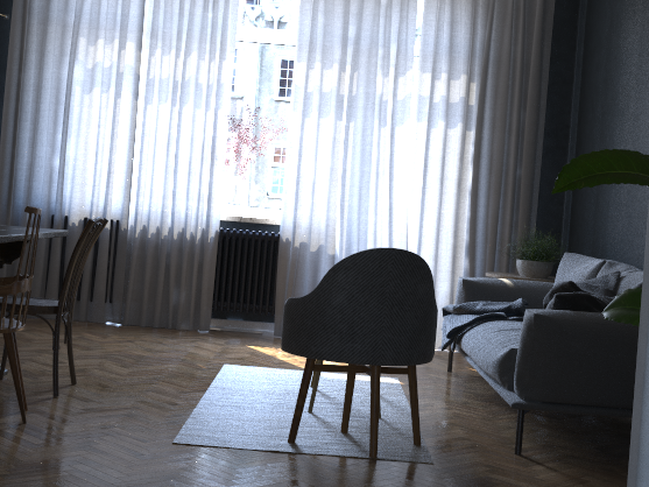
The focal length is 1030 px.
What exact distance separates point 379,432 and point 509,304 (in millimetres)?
1505

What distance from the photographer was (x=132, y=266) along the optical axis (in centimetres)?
737

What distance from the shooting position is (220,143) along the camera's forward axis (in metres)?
7.37

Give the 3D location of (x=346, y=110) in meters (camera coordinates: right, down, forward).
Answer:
(0.16, -0.95, 7.33)

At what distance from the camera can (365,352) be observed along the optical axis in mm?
3975

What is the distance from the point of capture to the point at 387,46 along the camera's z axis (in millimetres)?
7309

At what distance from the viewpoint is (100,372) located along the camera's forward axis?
214 inches

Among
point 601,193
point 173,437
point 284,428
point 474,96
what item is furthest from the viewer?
point 474,96

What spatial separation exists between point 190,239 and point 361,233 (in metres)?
1.22

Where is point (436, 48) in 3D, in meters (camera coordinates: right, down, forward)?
(0.80, -1.40, 7.31)

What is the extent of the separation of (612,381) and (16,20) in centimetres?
511

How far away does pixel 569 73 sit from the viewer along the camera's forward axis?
297 inches

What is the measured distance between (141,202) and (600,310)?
3891 mm

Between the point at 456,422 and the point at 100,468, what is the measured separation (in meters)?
1.87

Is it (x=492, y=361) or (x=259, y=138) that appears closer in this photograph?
(x=492, y=361)

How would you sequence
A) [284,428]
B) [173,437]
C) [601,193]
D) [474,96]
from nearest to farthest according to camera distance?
[173,437]
[284,428]
[601,193]
[474,96]

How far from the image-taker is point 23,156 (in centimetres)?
743

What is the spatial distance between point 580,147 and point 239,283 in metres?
2.63

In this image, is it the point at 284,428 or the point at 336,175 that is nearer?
the point at 284,428

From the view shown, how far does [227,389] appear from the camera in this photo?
5.19 m

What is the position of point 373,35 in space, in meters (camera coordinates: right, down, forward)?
(0.35, -1.49, 7.32)

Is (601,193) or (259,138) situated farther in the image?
(259,138)

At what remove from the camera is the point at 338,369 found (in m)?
4.18
